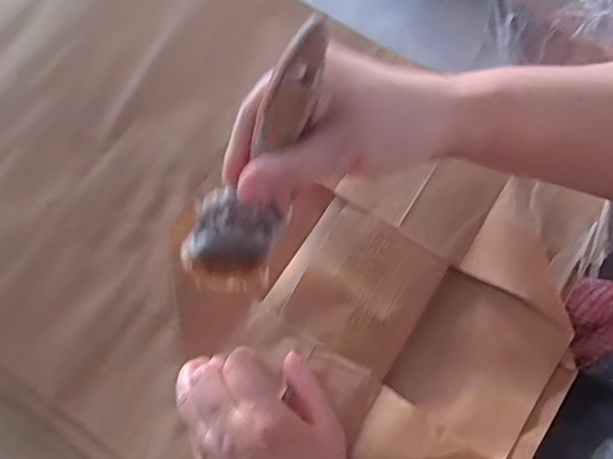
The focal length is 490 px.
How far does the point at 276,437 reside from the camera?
0.27m

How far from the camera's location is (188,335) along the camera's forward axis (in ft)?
1.12

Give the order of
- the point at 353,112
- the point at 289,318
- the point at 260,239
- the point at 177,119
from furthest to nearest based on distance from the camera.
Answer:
the point at 177,119 > the point at 289,318 > the point at 260,239 > the point at 353,112

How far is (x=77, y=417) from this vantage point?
33.1cm

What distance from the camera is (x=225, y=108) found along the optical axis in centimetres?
38.6

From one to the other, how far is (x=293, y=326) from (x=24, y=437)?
19.5 centimetres

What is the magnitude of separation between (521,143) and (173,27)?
0.29m

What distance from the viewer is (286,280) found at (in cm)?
34.0

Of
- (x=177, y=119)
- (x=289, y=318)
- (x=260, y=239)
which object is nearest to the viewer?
(x=260, y=239)

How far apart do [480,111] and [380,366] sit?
0.562ft

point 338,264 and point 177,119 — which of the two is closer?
point 338,264

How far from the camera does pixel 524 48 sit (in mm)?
385

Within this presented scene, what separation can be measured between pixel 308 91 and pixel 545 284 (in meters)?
0.21

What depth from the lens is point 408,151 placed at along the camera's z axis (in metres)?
0.24

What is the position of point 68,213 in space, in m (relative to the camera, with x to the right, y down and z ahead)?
(-0.171, -0.012, 0.357)

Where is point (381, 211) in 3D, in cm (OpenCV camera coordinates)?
(5.3, -1.2, 34.1)

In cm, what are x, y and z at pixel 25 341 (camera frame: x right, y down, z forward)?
(-19.2, 7.7, 33.8)

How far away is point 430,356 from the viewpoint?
12.43 inches

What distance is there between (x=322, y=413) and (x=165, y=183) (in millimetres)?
201

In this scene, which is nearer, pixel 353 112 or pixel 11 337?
pixel 353 112

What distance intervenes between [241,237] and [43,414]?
0.627 ft

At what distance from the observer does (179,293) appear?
1.142ft

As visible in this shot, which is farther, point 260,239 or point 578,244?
point 578,244
